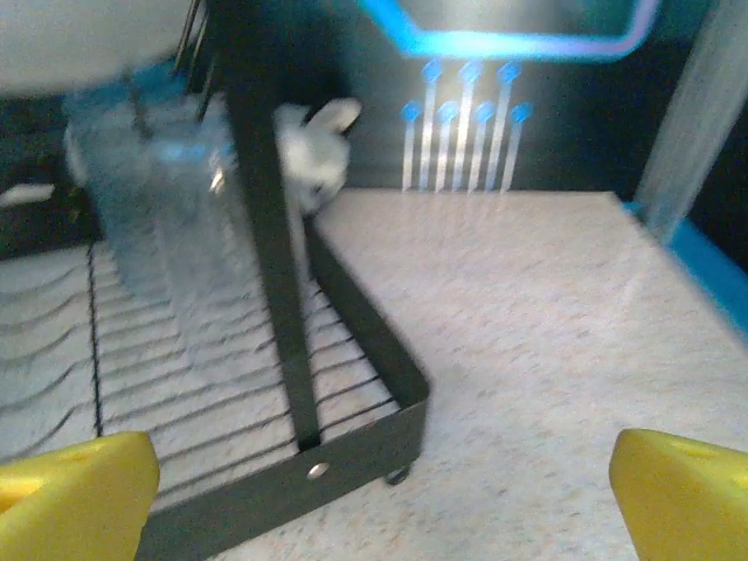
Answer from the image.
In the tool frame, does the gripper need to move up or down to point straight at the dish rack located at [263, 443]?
Down.

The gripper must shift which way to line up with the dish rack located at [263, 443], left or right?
Left.

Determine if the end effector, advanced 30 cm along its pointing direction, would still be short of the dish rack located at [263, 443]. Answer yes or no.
No.

